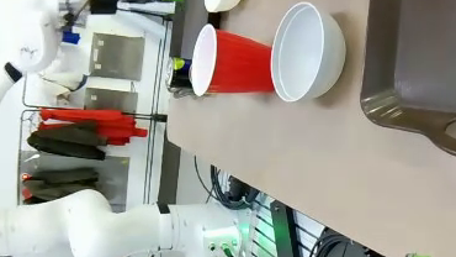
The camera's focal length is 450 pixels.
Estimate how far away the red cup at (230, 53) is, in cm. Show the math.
Actual size ≈ 7.9 cm
Edges: (229, 32), (232, 92)
Apparent size = √((232 - 229)² + (92 - 32)²) = 60 px
Depth = focal length × actual size / apparent size = 450 × 7.9 / 60 = 59.2 cm
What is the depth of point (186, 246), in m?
0.989
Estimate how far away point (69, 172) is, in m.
4.027
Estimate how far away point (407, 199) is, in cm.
39.1
